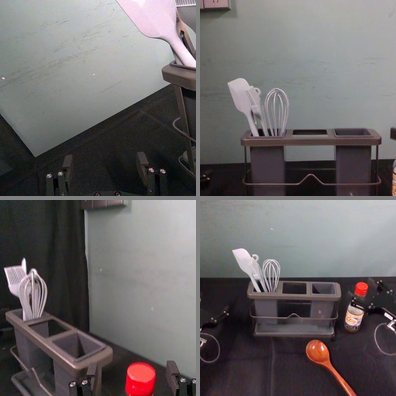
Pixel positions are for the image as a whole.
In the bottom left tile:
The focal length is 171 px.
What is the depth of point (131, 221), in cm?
74.8
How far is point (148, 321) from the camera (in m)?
0.815
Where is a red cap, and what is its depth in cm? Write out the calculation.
Position in the image: (140, 380)
Edge pixels: (126, 379), (154, 383)
Span in the image = √((154 - 126)² + (383 - 379)²) = 28 px
Real span ≈ 2.8 cm
Depth = focal length × real span / span in the image = 171 × 2.8 / 28 = 17.1 cm
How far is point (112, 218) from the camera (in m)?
0.803
